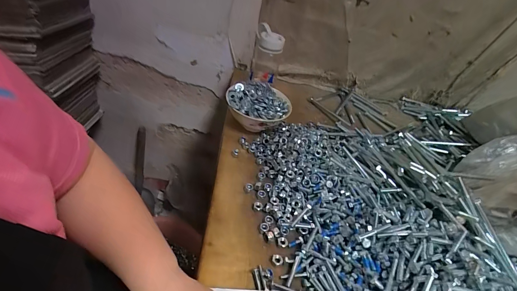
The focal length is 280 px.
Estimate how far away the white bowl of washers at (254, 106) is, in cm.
62.9
